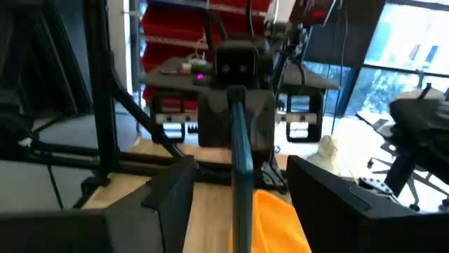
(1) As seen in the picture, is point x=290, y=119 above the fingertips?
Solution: yes
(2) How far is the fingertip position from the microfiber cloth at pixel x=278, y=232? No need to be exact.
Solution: 365 millimetres
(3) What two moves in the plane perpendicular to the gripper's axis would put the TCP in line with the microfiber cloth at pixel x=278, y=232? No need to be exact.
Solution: right by 88 millimetres, then down by 273 millimetres
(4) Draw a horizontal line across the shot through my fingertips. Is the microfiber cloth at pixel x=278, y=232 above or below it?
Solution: below
